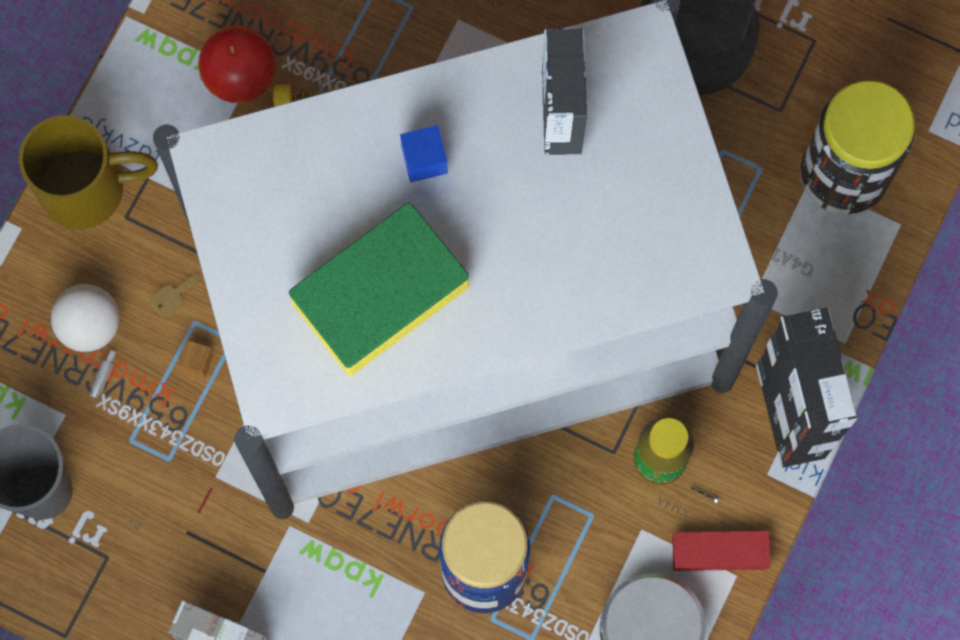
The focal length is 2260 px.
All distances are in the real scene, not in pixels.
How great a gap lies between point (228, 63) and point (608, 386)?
423 mm

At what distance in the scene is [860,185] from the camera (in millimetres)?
1866

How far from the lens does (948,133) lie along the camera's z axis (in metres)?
1.971

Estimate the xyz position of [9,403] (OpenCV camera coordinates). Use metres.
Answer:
(-0.397, 0.071, 1.911)

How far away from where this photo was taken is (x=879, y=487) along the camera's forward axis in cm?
270.5

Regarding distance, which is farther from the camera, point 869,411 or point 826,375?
point 869,411

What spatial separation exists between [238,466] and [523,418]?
9.54 inches

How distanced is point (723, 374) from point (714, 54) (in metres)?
0.290

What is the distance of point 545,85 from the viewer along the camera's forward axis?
1606mm

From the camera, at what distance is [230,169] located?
5.435 feet

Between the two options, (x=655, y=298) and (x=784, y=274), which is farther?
(x=784, y=274)

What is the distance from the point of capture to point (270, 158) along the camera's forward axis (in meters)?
1.659

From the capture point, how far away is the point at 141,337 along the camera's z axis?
1.925 metres

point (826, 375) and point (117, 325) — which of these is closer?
point (826, 375)

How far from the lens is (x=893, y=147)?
1.823 meters

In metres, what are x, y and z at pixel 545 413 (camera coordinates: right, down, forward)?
(0.055, 0.078, 1.893)

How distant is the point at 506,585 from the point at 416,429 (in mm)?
138
